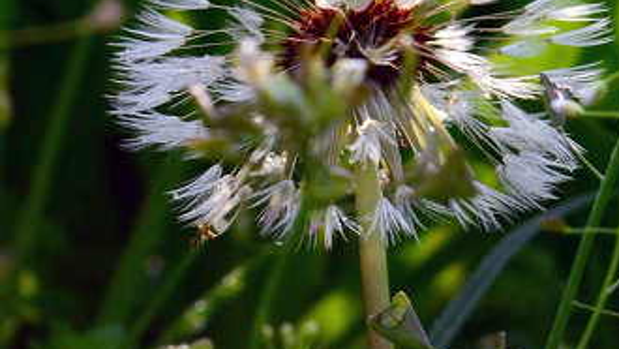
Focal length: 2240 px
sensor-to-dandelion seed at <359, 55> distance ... 8 in
